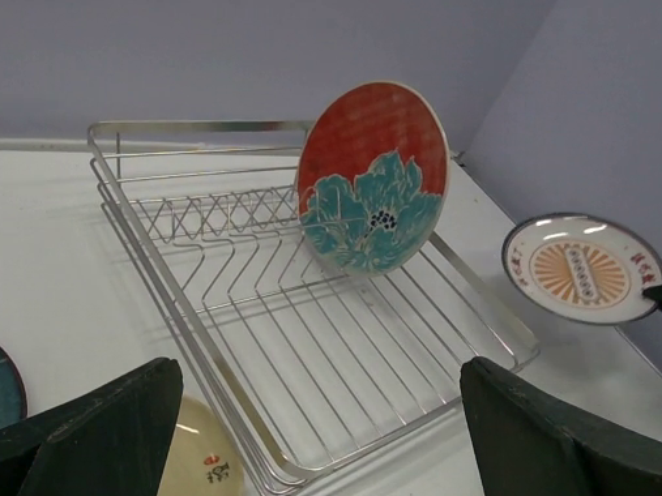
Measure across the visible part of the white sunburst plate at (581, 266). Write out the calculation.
Real size ≈ 17.6 cm
Edges: (504, 242), (644, 288)
Size in the image = √((644 - 504)² + (288 - 242)²) = 147 px
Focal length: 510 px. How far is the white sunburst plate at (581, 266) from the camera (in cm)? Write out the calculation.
Distance from the camera = focal length · real size / size in the image = 510 · 17.6 / 147 = 61.1 cm
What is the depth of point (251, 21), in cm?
63.9
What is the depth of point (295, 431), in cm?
46.6
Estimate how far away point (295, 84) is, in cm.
74.4
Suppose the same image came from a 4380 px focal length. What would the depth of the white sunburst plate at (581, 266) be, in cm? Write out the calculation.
Distance from the camera = focal length · real size / size in the image = 4380 · 17.6 / 147 = 524.4 cm
